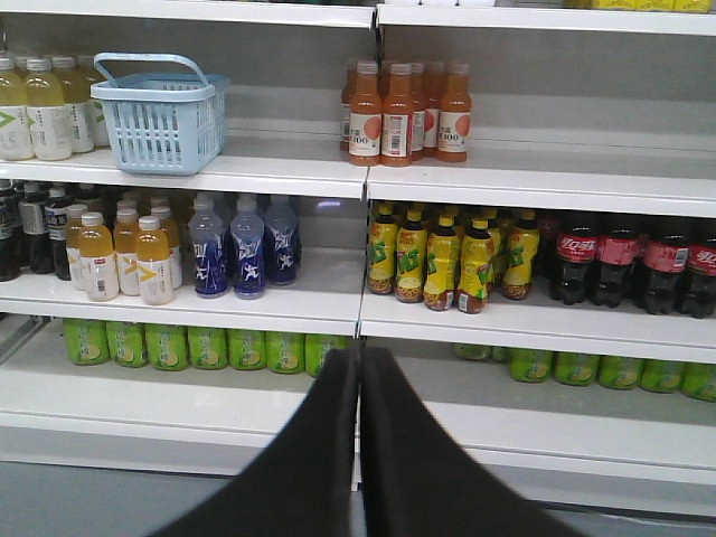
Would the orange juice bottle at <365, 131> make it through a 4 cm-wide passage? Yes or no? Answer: no
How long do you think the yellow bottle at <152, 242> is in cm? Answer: about 19.0 cm
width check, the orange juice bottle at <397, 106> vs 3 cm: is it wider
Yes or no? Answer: yes
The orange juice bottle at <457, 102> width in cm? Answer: about 6.0 cm
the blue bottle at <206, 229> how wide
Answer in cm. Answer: about 6.2 cm
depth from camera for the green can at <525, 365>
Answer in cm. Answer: about 136.2 cm
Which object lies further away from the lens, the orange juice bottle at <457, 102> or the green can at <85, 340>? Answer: the green can
